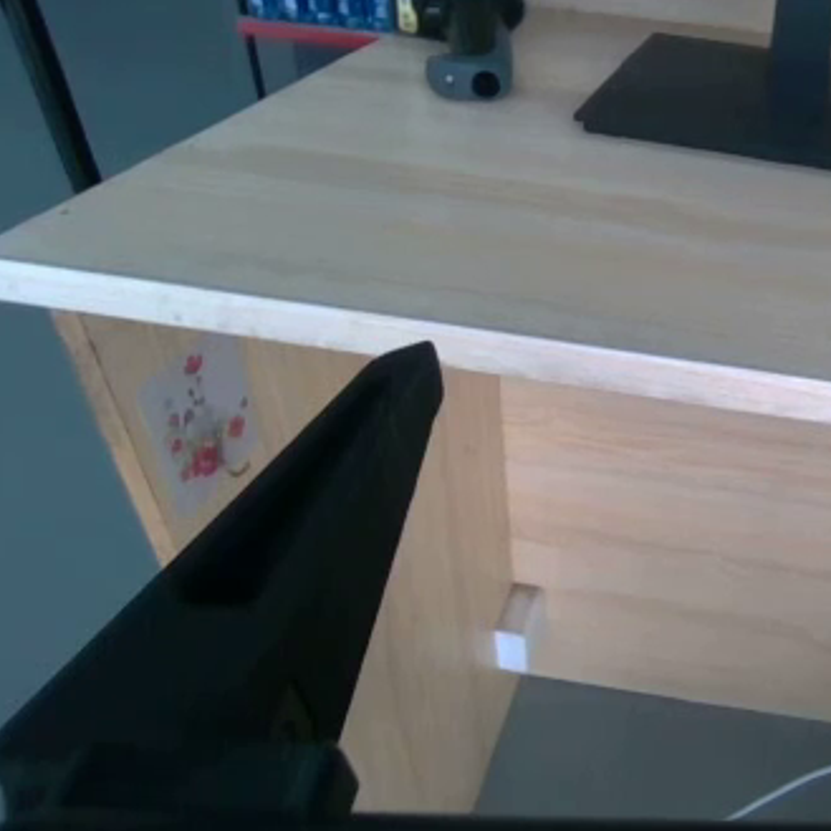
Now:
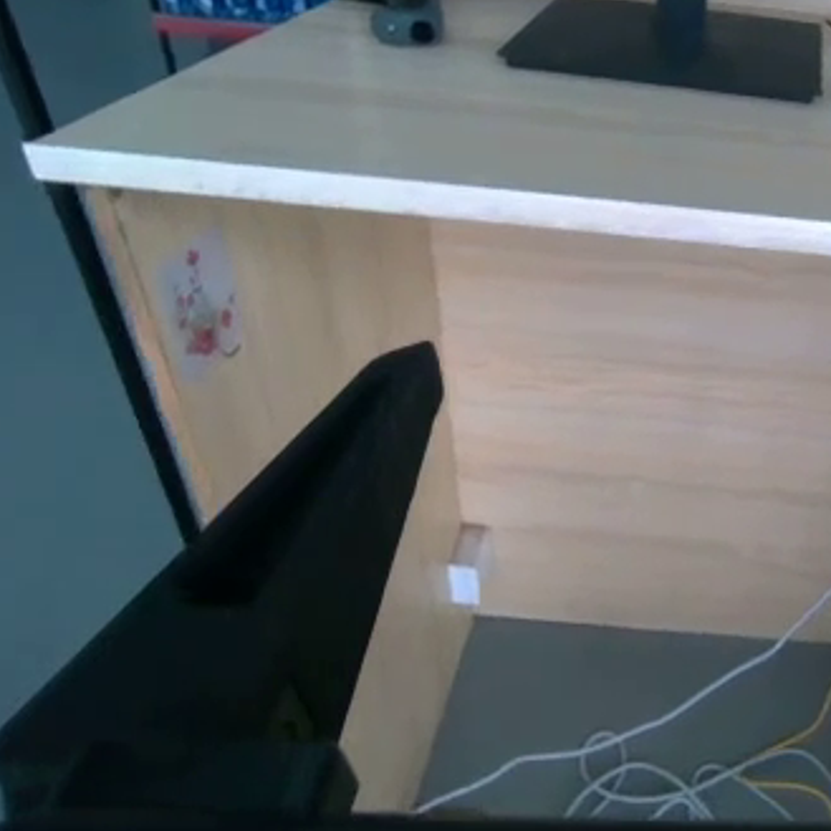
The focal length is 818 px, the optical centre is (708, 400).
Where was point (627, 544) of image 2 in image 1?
[690, 617]
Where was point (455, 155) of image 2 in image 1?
[511, 279]
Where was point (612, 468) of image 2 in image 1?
[679, 539]
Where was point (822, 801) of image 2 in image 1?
out of view
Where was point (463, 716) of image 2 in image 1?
[504, 788]
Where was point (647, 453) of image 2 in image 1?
[719, 527]
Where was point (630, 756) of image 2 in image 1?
out of view
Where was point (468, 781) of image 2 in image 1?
out of view
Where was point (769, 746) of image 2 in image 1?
out of view
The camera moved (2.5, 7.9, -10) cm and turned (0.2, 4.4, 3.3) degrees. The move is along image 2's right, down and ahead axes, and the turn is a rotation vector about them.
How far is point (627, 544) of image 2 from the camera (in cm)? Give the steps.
Match in image 1: (690, 617)
Lens distortion: small
Without the rotation = (690, 617) rotated by (-0.2, -4.4, -3.3) degrees = (640, 623)
Shift in y = 623 - 544 = 79 px
Pixels from centre = 623 - 400 = 223 px
Depth = (focal length · move down - pixels from centre · move ahead) / shift = (818 · 7.9 - 223 · (-10)) / 79 = (6462.2 - (-2230)) / 79 = 8692.2 / 79 = 110.0 cm
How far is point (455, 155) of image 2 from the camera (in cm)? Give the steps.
Match in image 1: (511, 279)
Lens distortion: small
Without the rotation = (511, 279) rotated by (-0.2, -4.4, -3.3) degrees = (437, 293)
Shift in y = 293 - 155 = 138 px
Pixels from centre = 293 - 400 = -107 px
Depth = (focal length · move down - pixels from centre · move ahead) / shift = (818 · 7.9 - (-107) · (-10)) / 138 = (6462.2 - 1070) / 138 = 5392.2 / 138 = 39.1 cm
